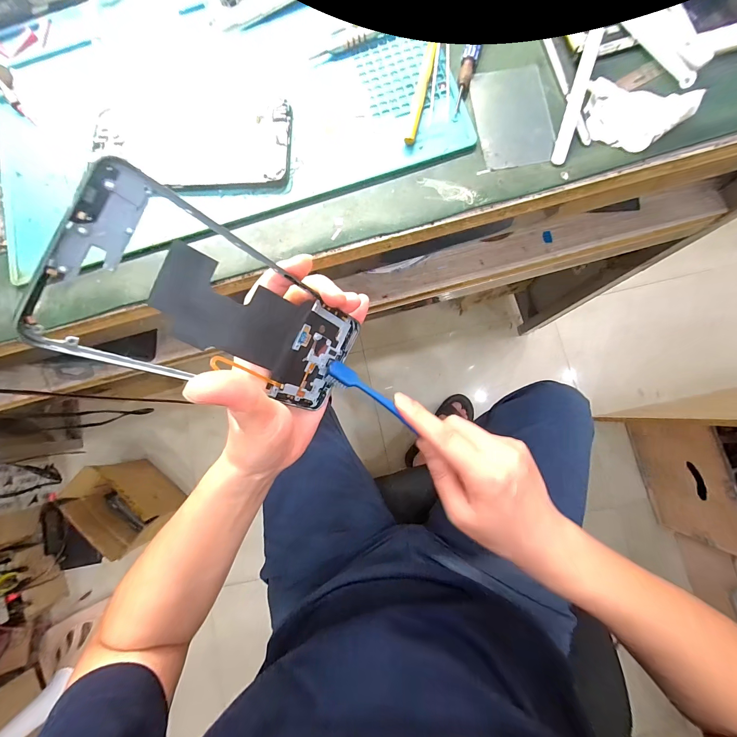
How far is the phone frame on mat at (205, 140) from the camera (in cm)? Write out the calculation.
Opposite edges: (91, 148), (291, 144)
Real size ≈ 15.8 cm
Size in pixels = √((291 − 91)² + (148 − 144)²) = 200 px
Focal length ≈ 310 px
Distance from the camera = focal length × real size ÷ size in pixels = 310 × 15.8 ÷ 200 = 24.5 cm
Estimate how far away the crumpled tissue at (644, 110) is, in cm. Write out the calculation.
Opposite edges: (588, 86), (702, 100)
Real size ≈ 8.2 cm
Size in pixels = √((702 − 588)² + (100 − 86)²) = 115 px
Distance from the camera = focal length × real size ÷ size in pixels = 310 × 8.2 ÷ 115 = 22.1 cm
